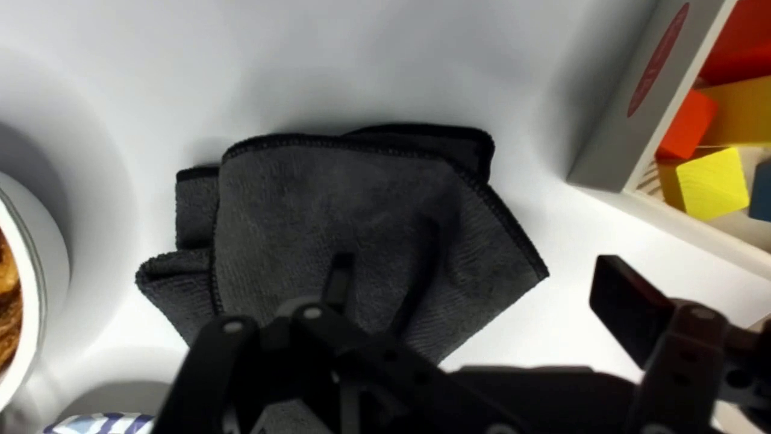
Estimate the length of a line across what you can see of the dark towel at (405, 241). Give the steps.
Physical size: about 18.1 cm
Endpoints: (177, 222), (536, 252)
Size in the image = sqrt((536 - 177)^2 + (252 - 222)^2) = 360 px
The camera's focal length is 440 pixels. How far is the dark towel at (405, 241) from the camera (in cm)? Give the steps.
Depth = focal length * physical size / size in the image = 440 * 18.1 / 360 = 22.1 cm
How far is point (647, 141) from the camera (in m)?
0.181
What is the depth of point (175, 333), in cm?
26.1
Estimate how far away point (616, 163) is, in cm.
19.7
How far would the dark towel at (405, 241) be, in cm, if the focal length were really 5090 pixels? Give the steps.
Depth = focal length * physical size / size in the image = 5090 * 18.1 / 360 = 255.9 cm
